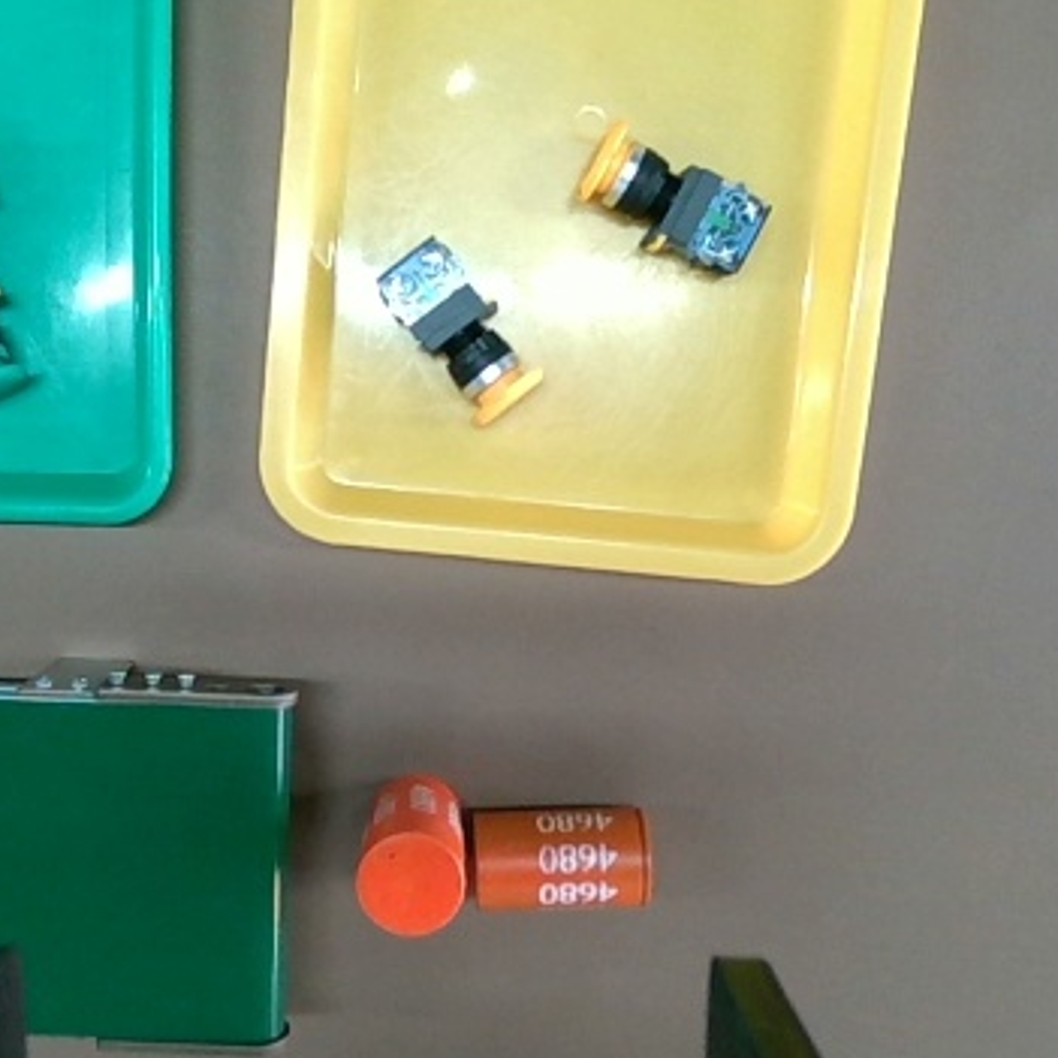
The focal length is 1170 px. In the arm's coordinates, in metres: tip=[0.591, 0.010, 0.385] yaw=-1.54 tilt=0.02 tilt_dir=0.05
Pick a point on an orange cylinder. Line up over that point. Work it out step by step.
Orange cylinder: pixel (550, 857)
Where the gripper would land: (423, 609)
Offset right in the picture ≈ 0.056 m
Offset up in the picture ≈ -0.107 m
Picture right, in the arm's axes = (cos(yaw), sin(yaw)) = (cos(-1.54), sin(-1.54)) = (0.031, -1.000)
Picture up, in the arm's axes = (-sin(yaw), cos(yaw)) = (1.000, 0.031)
Move = offset right × picture right + offset up × picture up = 0.056 × (0.031, -1.000) + (-0.107) × (1.000, 0.031) = (-0.105, -0.059) m
Target = tip + move = (0.591, 0.010) + (-0.105, -0.059) = (0.486, -0.049) m
Length of the move = √((-0.105)² + (-0.059)²) = 0.120 m
Lined up already (within 0.02 m)? 0.120 ≥ 0.02, so no
